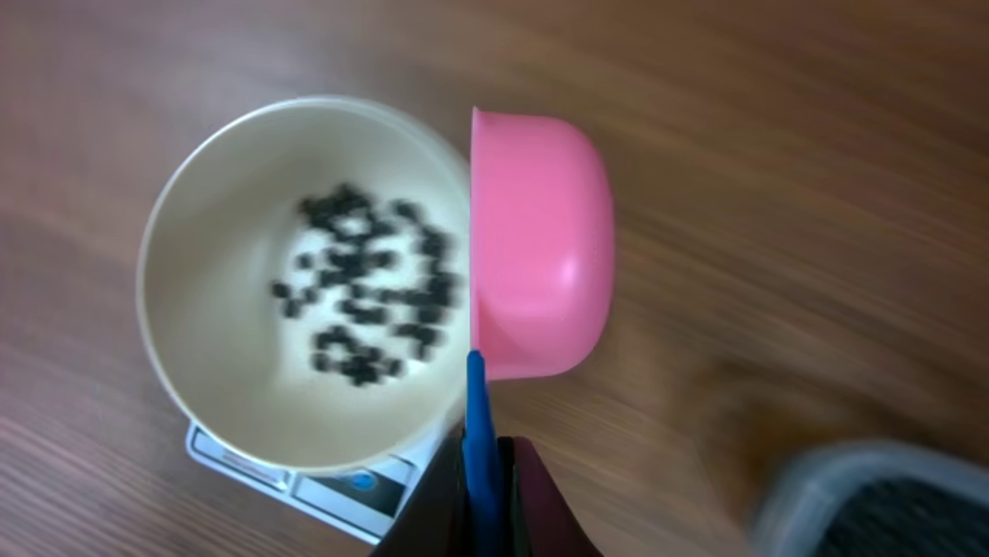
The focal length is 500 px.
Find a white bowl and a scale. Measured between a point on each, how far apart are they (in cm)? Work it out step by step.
White bowl: at (303, 423), depth ≈ 25.7 cm
Scale: at (356, 500), depth ≈ 30.7 cm
Difference in the image plane ≈ 6.4 cm
Depth difference = 30.7 - 25.7 = 5.0 cm
Distance = sqrt(difference in the image plane^2 + depth difference^2) = sqrt(6.4^2 + 5.0^2) = 8.1 cm
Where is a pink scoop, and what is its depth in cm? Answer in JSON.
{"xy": [541, 194], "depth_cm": 11.4}
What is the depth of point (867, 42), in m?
0.30
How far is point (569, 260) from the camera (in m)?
0.11
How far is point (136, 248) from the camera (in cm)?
34.2
